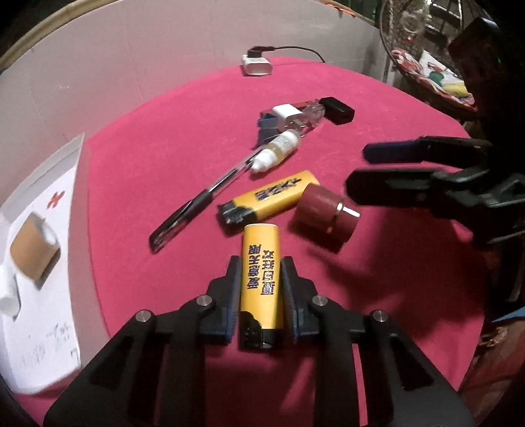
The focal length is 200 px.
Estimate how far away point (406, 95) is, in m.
0.33
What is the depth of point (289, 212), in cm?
15.2
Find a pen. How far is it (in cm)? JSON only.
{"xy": [192, 208], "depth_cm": 14.7}
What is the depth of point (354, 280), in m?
0.12
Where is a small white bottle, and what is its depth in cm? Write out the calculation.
Pixel: (279, 148)
Edge pixels: (268, 143), (282, 160)
Apparent size = sqrt((282 - 268)^2 + (160 - 143)^2) = 22 px
Real size ≈ 1.9 cm
Depth = focal length * real size / apparent size = 200 * 1.9 / 22 = 17.3 cm
